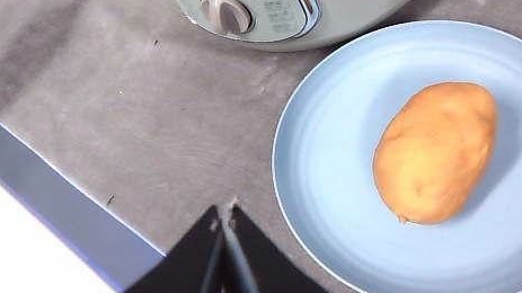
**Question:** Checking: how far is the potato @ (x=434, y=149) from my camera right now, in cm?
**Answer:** I'd say 29.3 centimetres.

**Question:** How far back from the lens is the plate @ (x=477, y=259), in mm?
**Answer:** It's 310 millimetres away.

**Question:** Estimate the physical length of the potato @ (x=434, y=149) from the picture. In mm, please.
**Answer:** 91 millimetres or so.

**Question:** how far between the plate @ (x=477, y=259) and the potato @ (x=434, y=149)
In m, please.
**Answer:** About 0.078 metres, straight-line.

